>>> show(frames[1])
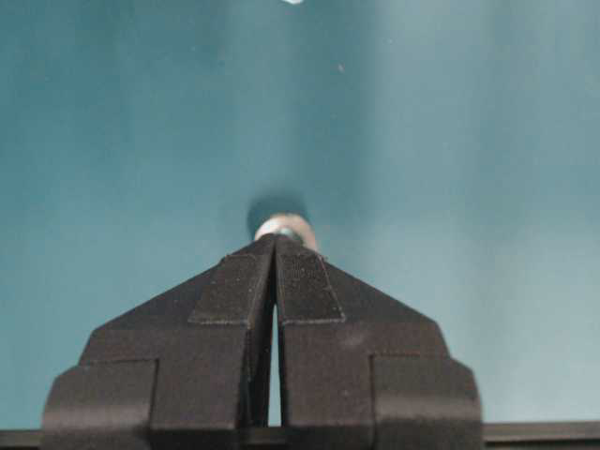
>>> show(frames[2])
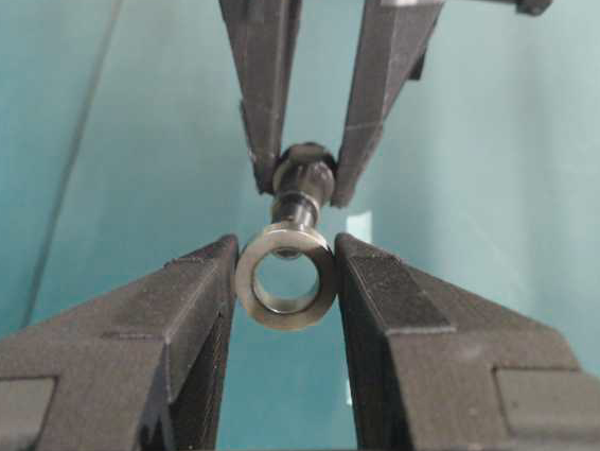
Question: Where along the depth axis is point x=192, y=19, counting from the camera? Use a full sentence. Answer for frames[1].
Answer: The camera's distance to point x=192, y=19 comes out to 22 cm.

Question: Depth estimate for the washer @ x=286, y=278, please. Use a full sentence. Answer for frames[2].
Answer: The washer @ x=286, y=278 is at a depth of 30 cm.

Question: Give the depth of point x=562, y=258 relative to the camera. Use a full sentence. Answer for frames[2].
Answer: In camera coordinates, point x=562, y=258 has a depth of 31 cm.

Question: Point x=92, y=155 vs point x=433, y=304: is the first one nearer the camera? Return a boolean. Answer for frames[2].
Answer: False

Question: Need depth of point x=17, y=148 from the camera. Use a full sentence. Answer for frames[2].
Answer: The z-distance from the camera to point x=17, y=148 is 33 cm.

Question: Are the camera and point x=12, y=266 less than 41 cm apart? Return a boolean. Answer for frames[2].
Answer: True

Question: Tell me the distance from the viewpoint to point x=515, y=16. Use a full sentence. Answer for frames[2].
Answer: The range from the camera to point x=515, y=16 is 39 cm.

